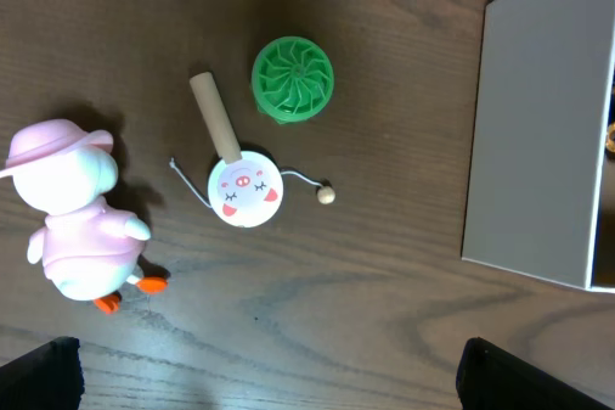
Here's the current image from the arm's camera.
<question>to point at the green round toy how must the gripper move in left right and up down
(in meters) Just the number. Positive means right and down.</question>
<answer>0.018, -0.043</answer>
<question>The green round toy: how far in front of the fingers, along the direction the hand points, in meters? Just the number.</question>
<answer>0.181</answer>
